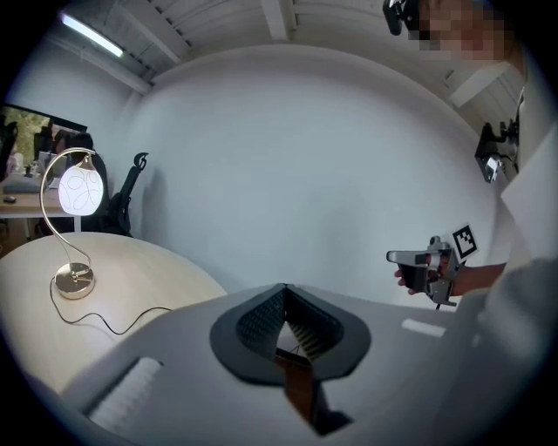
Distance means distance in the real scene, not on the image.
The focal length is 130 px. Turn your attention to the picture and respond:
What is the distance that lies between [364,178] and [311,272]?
663 mm

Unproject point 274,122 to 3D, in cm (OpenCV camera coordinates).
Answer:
(-4.4, -70.6, 81.1)

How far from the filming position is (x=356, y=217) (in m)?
0.72

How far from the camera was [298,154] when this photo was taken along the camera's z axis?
786mm

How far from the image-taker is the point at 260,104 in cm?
82.6

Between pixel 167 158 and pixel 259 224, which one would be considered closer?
pixel 259 224

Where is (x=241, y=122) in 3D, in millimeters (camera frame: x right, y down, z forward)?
(-304, -766, 857)

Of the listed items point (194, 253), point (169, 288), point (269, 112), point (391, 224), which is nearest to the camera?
point (169, 288)

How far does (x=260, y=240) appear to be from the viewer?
2.756 feet

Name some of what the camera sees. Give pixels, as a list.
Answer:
- globe (82,189)

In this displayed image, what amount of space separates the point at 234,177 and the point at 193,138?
632mm

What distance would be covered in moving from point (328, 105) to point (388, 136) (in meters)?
0.47

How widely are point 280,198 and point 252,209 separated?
198mm

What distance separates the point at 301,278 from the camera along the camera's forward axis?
787 mm

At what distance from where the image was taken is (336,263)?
74.3 centimetres

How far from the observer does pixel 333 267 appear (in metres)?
0.75

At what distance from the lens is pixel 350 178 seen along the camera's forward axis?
72.2cm

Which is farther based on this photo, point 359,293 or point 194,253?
point 194,253
